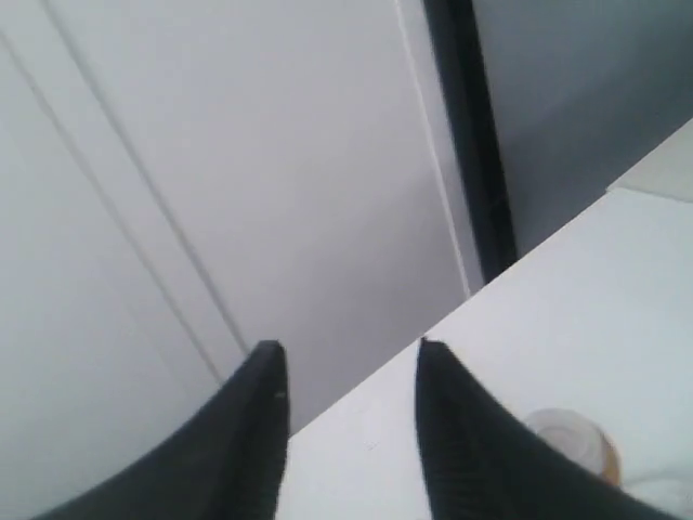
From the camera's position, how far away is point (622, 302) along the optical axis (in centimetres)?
57.1

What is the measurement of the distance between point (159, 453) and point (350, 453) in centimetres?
48.1

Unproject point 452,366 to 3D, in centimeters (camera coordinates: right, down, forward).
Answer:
(2.1, 2.5, 10.2)

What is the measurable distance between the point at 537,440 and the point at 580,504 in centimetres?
1.6

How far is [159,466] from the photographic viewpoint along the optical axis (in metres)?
0.07

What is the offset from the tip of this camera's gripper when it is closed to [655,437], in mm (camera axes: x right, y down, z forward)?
(253, 132, 320)

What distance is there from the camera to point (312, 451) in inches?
20.97

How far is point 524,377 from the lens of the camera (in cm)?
52.7

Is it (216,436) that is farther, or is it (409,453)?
(409,453)

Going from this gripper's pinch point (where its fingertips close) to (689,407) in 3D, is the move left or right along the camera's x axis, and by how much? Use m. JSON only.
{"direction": "right", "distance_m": 0.288}

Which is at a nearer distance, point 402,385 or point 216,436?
point 216,436

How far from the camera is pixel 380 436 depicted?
1.726ft

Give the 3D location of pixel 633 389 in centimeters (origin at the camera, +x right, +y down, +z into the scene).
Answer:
(25.9, 13.7, 48.2)

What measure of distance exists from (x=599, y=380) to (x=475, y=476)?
0.49 metres

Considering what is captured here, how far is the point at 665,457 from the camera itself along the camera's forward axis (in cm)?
42.3

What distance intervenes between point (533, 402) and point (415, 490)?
136mm

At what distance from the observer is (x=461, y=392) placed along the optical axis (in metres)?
0.09

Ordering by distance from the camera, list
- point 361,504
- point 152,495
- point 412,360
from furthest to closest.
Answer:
point 412,360 > point 361,504 > point 152,495

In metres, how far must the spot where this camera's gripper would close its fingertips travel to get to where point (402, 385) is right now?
0.47

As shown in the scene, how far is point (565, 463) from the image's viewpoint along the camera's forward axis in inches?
2.80

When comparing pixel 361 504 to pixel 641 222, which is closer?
pixel 361 504

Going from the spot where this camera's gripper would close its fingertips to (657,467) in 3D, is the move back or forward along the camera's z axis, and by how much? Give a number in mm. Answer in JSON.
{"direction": "forward", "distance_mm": 299}

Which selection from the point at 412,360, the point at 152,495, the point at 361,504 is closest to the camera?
the point at 152,495

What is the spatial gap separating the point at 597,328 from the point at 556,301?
0.189 feet

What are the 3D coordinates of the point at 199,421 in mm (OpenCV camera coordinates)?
(-22, 29, 83)

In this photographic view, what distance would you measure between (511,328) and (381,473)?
0.21 metres

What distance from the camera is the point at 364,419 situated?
547 millimetres
